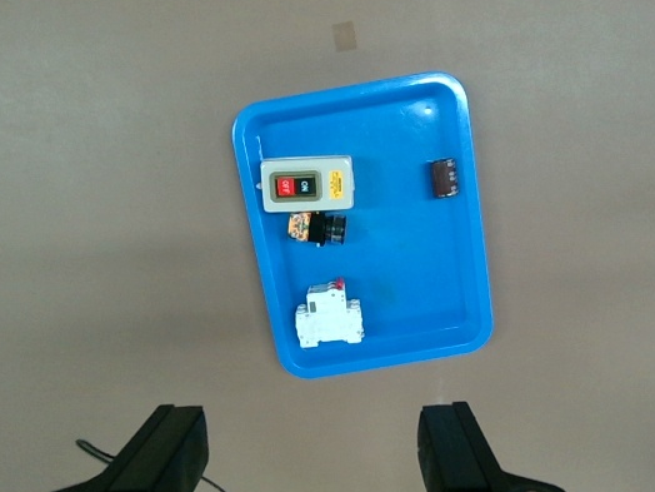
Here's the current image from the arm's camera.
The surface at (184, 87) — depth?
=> It's roughly 22.1 inches from the lens.
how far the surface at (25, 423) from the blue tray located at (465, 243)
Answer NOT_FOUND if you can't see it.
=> About 24.6 inches.
